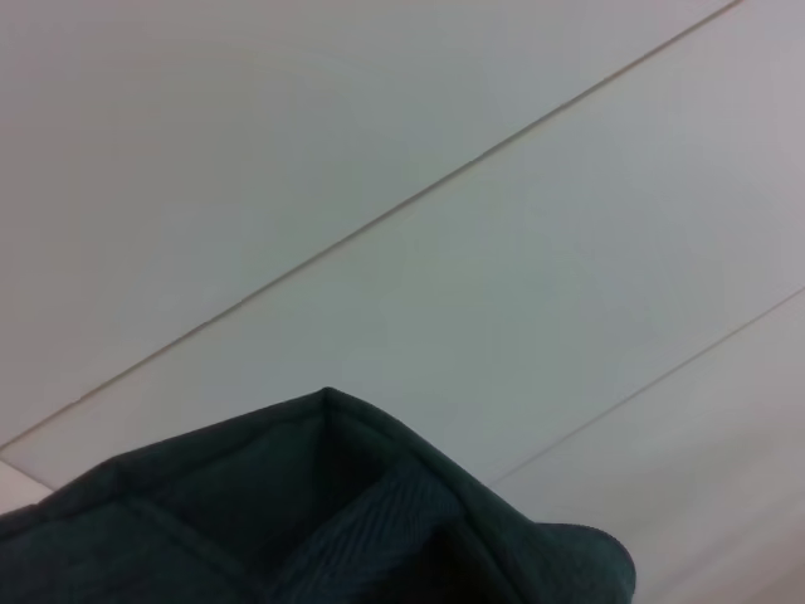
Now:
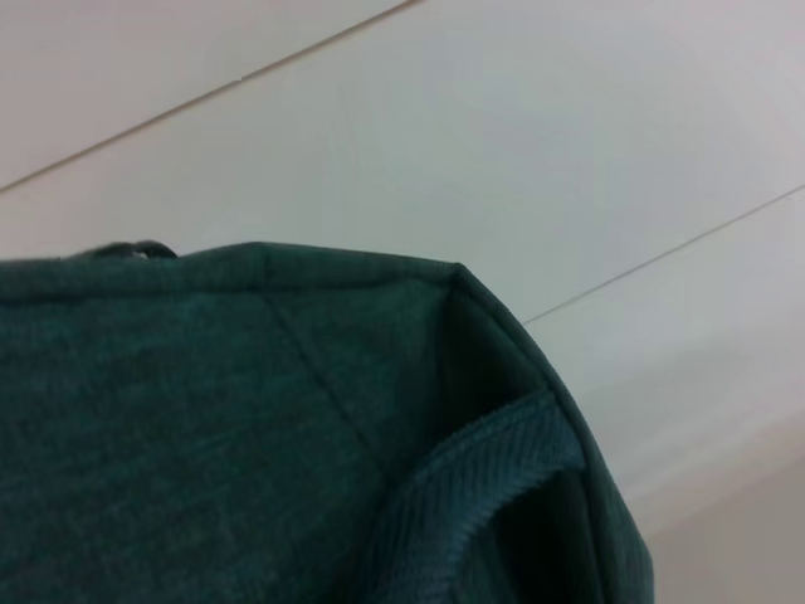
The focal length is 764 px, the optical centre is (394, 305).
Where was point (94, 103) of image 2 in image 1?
[129, 331]
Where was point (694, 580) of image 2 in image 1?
out of view
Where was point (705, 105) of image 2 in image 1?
[701, 230]
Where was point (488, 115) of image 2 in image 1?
[490, 275]
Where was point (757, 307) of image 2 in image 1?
[795, 390]
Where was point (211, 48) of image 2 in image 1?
[228, 270]
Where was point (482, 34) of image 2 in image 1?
[473, 214]
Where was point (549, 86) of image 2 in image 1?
[544, 242]
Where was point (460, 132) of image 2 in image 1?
[466, 294]
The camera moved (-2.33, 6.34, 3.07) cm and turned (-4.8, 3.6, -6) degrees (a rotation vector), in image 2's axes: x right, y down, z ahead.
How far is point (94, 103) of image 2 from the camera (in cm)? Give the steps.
Match in image 1: (129, 331)
Lens distortion: small
Corrected for the turn = (129, 331) rotated by (4.8, -3.6, 6) degrees = (75, 236)
Shift in y = 236 − 103 = 133 px
Pixels from centre = 236 − 305 = -69 px
Depth = (focal length × move down − pixels from centre × move ahead) ÷ shift = (764 × 6.34 − (-69) × 3.07) ÷ 133 = (4843.76 − (-211.83)) ÷ 133 = 5055.59 ÷ 133 = 38.0 cm
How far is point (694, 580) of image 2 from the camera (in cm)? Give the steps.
Match in image 1: out of view, so can't triangulate
Depth by eye ≈ 147.2 cm
